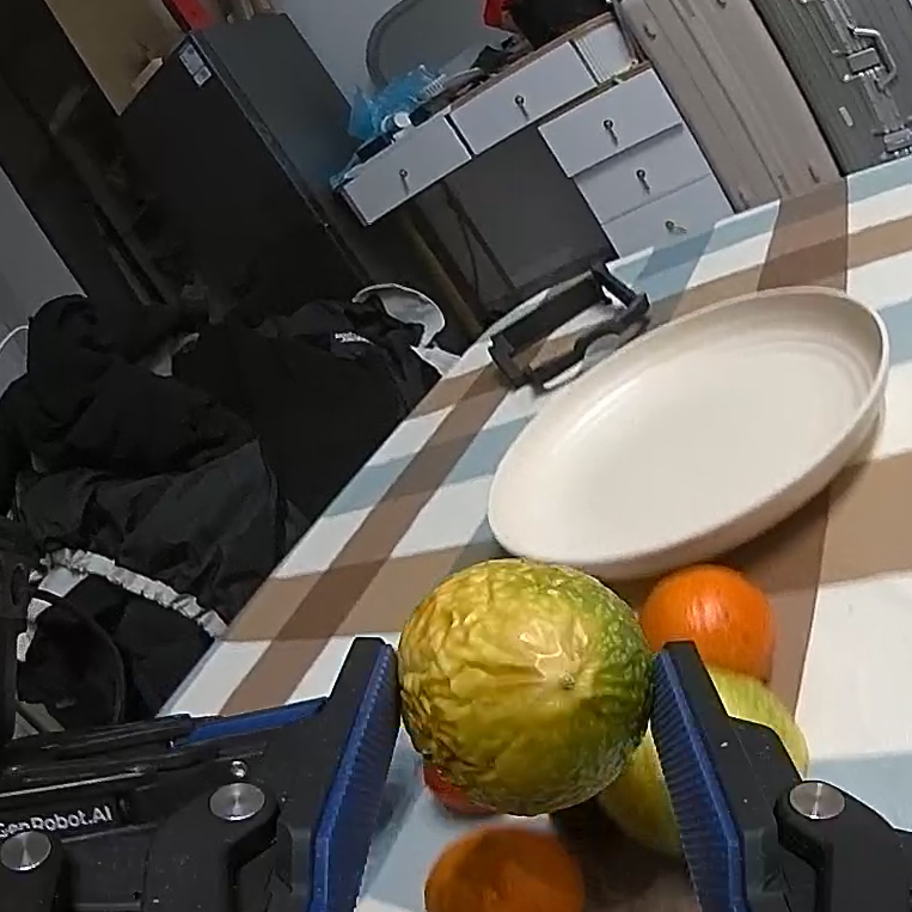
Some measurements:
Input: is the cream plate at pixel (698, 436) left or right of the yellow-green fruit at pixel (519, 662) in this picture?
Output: right
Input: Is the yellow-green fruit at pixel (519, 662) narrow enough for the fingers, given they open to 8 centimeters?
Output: yes
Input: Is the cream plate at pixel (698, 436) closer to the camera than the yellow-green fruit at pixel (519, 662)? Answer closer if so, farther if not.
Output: farther
